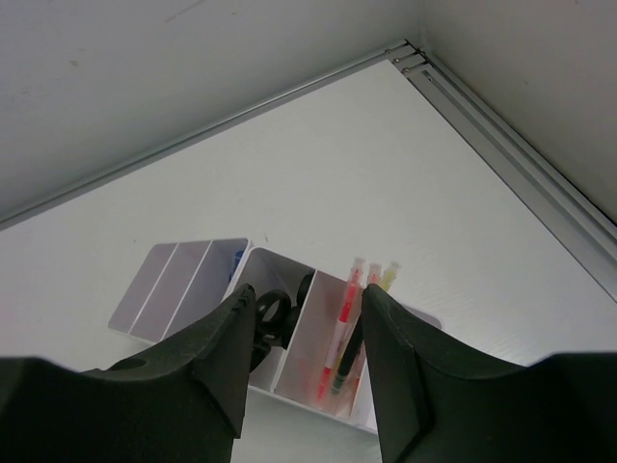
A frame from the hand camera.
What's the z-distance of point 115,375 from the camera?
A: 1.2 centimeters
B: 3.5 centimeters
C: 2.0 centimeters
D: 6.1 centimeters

D

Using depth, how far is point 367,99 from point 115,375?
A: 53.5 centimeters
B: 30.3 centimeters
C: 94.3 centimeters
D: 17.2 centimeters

A

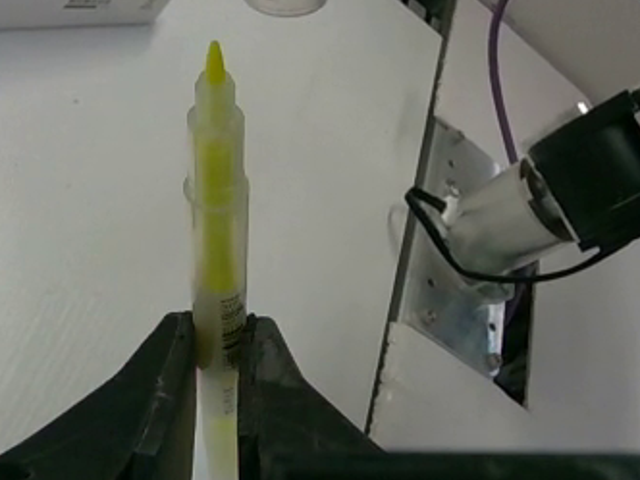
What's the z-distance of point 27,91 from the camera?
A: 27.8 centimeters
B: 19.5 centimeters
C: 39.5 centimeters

C

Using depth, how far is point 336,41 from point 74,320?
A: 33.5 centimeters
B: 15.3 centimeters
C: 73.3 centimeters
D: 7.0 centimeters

A

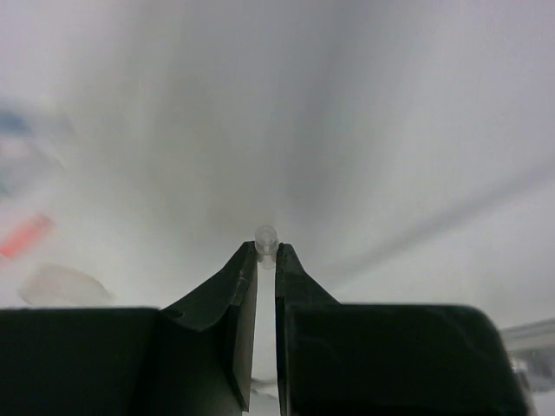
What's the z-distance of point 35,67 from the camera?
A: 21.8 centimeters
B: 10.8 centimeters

B

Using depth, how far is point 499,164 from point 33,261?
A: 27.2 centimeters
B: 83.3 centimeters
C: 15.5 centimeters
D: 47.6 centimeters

A

